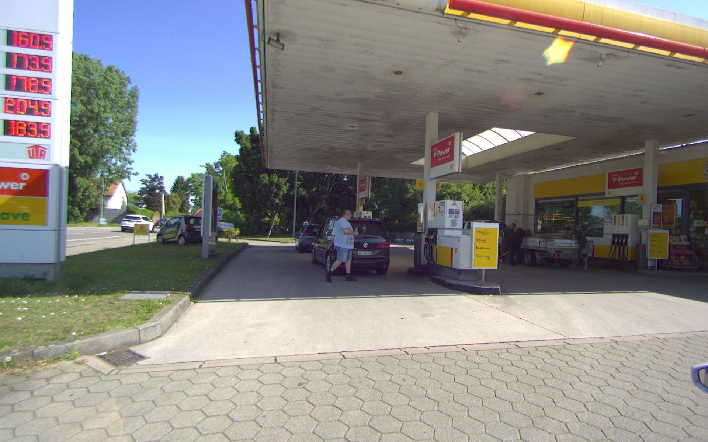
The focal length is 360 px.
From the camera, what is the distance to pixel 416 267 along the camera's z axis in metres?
10.6

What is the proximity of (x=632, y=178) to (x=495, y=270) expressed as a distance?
23.1ft

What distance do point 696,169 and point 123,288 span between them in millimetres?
17512

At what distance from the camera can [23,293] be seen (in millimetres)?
5937

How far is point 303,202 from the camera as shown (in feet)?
140

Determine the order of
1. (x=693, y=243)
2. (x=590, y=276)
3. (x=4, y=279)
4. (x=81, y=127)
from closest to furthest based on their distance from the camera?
(x=4, y=279)
(x=590, y=276)
(x=693, y=243)
(x=81, y=127)

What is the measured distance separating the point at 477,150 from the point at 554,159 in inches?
144

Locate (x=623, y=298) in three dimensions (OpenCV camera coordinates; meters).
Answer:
(5.70, 1.53, 7.76)

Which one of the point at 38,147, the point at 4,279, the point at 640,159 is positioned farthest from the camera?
the point at 640,159

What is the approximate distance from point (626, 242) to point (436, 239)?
8.93 meters

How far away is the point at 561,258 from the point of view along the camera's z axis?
48.6ft

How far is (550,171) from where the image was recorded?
19.4m

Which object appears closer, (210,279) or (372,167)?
(210,279)

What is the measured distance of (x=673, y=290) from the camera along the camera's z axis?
886 cm

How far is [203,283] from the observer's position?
7934mm

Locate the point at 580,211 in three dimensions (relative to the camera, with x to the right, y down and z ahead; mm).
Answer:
(13231, -699, 21506)

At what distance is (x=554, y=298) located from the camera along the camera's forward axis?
7.43 meters

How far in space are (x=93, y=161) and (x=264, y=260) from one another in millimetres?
57706

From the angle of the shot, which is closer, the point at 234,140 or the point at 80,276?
the point at 80,276

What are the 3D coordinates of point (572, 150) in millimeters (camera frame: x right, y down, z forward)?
(9357, -3056, 15722)

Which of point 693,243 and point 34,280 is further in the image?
point 693,243

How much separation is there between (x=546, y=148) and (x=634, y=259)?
5391 mm

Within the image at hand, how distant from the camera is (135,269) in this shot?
8.77 meters
